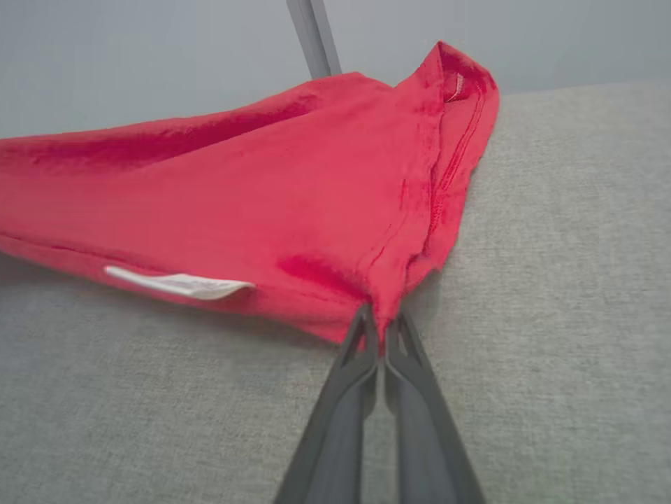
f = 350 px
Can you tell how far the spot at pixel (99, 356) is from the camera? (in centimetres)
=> Around 17.1 centimetres.
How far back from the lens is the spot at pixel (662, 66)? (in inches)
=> About 16.7 inches.
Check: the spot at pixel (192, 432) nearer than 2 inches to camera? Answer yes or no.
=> no
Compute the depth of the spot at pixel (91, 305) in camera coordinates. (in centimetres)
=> Looks like 20.0 centimetres.
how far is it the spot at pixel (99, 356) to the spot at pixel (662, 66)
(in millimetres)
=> Estimated: 685 millimetres.
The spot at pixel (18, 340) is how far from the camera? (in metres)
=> Its depth is about 0.198 metres.
